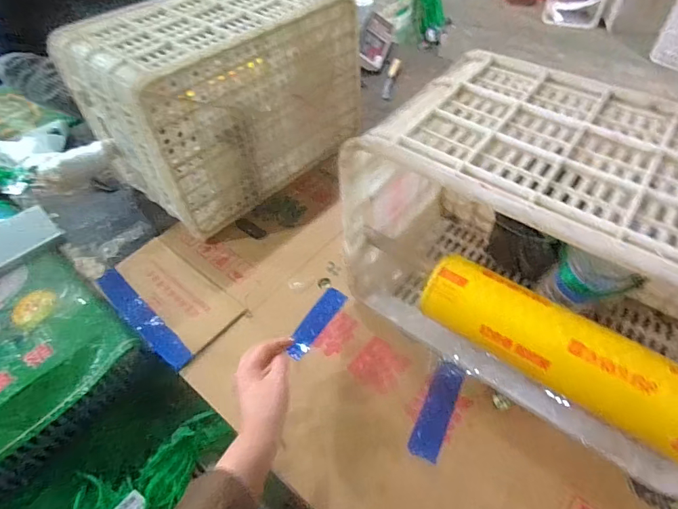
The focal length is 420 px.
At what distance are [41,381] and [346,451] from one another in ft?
1.666

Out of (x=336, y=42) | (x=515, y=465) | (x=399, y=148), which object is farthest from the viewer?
(x=336, y=42)

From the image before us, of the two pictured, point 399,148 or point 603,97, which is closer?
point 399,148

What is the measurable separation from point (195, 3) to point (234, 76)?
262 millimetres

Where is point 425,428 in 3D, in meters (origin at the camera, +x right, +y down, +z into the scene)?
(0.126, 0.253, 0.611)

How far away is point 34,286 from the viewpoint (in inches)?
32.26

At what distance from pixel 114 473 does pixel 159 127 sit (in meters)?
0.624

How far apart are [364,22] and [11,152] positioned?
44.24 inches

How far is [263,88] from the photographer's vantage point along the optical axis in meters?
0.802

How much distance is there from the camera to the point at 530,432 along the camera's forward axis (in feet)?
1.994

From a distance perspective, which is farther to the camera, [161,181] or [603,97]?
[161,181]

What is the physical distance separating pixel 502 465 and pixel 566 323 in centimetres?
22.0

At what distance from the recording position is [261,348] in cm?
52.0

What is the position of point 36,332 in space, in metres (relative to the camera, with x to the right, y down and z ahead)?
(-0.537, 0.138, 0.757)

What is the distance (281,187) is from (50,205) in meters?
0.532

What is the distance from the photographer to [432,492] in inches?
21.99

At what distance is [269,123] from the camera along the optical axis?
86.0 centimetres

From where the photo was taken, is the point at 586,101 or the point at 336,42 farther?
the point at 336,42

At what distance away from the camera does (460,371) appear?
25.80 inches

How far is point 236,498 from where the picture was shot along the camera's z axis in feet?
1.359

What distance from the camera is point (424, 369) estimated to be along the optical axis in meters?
0.663

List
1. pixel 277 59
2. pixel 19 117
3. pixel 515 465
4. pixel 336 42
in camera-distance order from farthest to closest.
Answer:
1. pixel 19 117
2. pixel 336 42
3. pixel 277 59
4. pixel 515 465

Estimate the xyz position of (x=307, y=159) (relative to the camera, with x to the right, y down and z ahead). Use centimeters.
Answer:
(-7.5, -22.6, 98.6)
